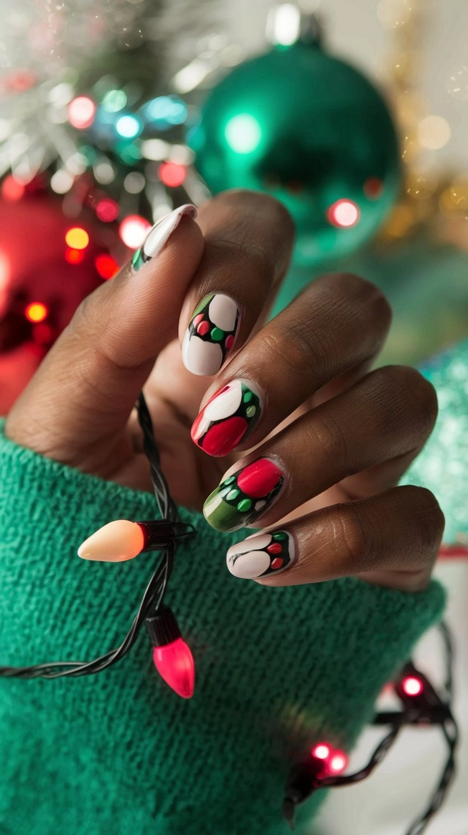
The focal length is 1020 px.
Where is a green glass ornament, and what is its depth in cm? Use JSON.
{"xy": [304, 146], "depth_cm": 28.3}
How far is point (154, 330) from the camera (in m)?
0.15
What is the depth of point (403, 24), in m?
0.38
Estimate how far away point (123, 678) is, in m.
0.18
